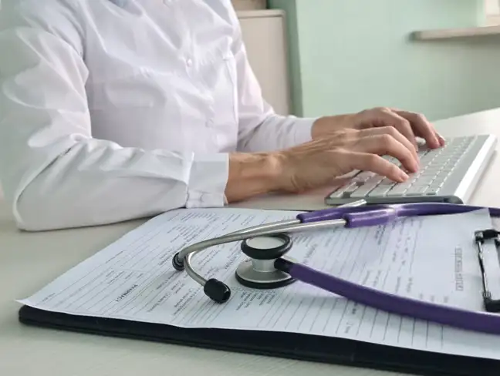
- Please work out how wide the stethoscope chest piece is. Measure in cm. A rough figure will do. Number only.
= 4
